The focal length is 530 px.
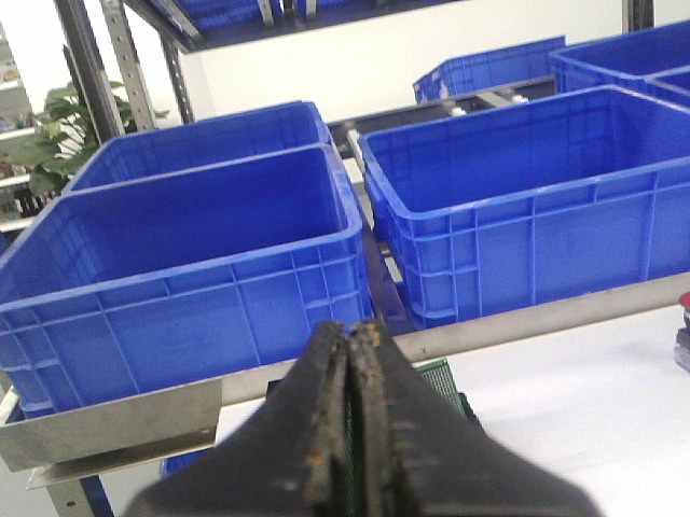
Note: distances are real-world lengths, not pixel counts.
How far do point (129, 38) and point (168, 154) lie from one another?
532mm

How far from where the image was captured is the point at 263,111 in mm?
1059

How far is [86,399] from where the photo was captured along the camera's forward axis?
60.4 cm

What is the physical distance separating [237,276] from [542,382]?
0.34 m

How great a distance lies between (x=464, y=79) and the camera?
1.89 metres

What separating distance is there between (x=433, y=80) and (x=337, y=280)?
5.381 ft

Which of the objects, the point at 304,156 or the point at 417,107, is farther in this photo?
the point at 417,107

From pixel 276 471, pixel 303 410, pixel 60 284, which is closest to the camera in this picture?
pixel 276 471

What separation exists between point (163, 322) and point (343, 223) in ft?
0.85

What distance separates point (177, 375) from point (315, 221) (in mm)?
349

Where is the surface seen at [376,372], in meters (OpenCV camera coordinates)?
(0.006, 0.025, 0.094)

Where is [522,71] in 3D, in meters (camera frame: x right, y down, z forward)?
(0.629, -0.581, 1.897)

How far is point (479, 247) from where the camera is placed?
1.926ft

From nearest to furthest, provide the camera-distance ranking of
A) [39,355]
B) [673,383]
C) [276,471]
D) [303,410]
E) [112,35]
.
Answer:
[276,471] → [303,410] → [673,383] → [39,355] → [112,35]

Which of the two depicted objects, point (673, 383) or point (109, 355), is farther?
point (109, 355)

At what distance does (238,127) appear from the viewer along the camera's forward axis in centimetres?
106.1

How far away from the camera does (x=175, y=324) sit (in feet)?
1.89

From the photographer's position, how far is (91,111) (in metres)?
1.16

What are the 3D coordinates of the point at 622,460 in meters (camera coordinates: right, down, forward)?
(0.227, 0.186, 0.438)

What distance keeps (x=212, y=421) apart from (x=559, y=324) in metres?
0.43

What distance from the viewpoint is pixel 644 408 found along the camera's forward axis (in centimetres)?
48.7

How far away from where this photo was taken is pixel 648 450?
44.2 centimetres

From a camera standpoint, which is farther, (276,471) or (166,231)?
(166,231)
